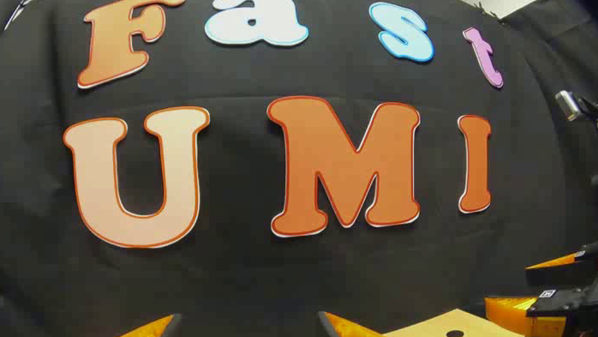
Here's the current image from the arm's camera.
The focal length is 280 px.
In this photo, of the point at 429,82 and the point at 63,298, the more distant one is the point at 429,82.
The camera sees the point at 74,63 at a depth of 481 mm.
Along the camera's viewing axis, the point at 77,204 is 467 mm out.
